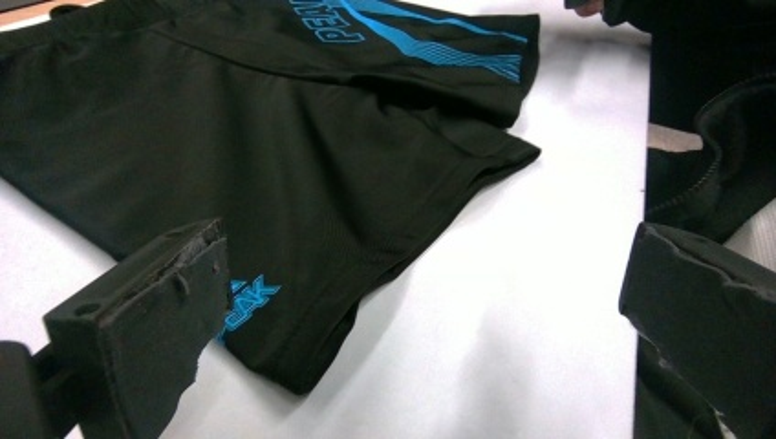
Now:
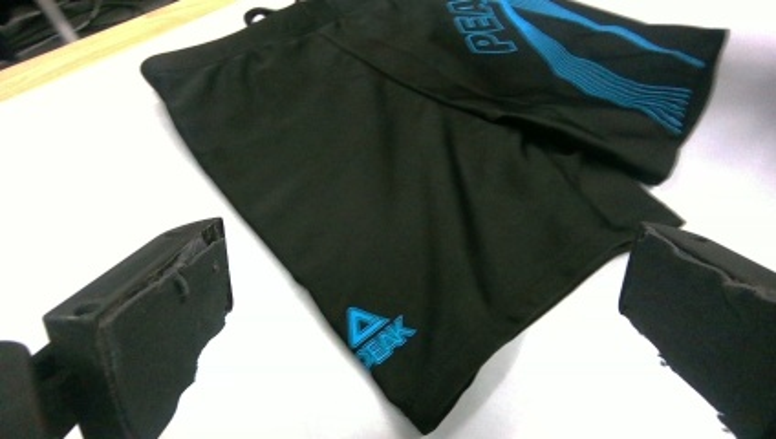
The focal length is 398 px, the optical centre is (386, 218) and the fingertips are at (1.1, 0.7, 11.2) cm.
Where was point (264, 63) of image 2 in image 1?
[78, 54]
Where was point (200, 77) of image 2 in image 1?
out of view
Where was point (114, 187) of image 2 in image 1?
out of view
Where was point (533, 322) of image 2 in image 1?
[418, 257]
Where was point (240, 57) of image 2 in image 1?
[43, 47]
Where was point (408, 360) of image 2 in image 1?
[272, 317]
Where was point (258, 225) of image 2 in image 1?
[65, 210]
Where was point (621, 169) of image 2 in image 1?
[476, 117]
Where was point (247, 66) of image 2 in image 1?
[54, 56]
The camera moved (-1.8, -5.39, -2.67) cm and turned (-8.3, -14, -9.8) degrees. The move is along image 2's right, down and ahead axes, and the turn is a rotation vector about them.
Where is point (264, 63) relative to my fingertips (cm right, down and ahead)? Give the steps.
Same point in image 1: (78, 54)
Lens distortion: small
With the camera's turn undone = (78, 54) rotated by (8.3, 14, 9.8) degrees = (228, -30)
Disparity in y = -30 - 63 = -93 px
Pixels from centre = -30 - 218 = -248 px
Depth = (focal length · move down - pixels from centre · move ahead) / disparity = (398 · (-5.39) - (-248) · (-2.67)) / (-93) = (-2145.22 - 662.16) / (-93) = -2807.38 / (-93) = 30.2 cm
Right of the camera = (x - centre x) · depth / focal length = (264 - 386) · 30.2 / 398 = -9.3 cm
Down from the camera = (y - centre y) · depth / focal length = (63 - 218) · 30.2 / 398 = -11.8 cm
Offset = (right, down, depth) - fingertips = (-9.3, -11.8, 30.2) - (1.1, 0.7, 11.2) = (-10.4, -12.5, 19.0) cm
Between the fingers? no
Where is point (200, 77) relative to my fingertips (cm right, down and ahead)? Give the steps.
Same point in image 1: out of view, so can't triangulate
Estimated depth ≈ 28.8 cm
Right of the camera ≈ -13.6 cm
Down from the camera ≈ -10.3 cm
Offset = (right, down, depth) - fingertips = (-13.6, -10.3, 28.8) - (1.1, 0.7, 11.2) = (-14.7, -11.0, 17.6) cm
Between the fingers? no
